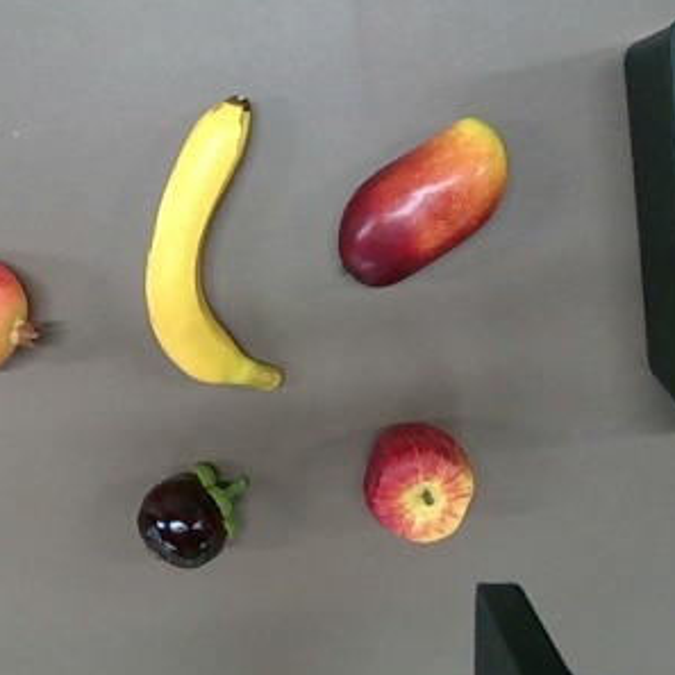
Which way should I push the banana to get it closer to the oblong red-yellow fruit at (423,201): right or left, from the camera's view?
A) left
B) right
B
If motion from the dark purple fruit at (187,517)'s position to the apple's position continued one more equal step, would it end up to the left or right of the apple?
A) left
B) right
B
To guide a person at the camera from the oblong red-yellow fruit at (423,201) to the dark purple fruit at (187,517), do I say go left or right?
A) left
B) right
A
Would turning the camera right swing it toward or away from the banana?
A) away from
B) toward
A
